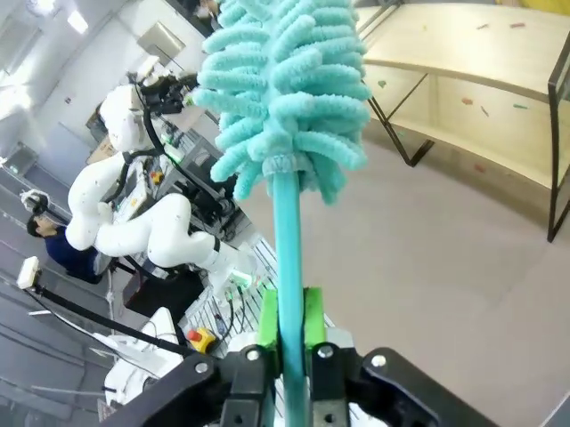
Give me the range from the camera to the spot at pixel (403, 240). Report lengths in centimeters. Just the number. 68.2
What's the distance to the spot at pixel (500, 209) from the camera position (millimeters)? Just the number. 562
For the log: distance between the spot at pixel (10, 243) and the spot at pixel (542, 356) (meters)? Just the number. 4.903
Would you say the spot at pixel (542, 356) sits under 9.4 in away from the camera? Nope.
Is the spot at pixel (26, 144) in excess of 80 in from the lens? Yep.
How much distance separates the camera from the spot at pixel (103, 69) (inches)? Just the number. 205.0
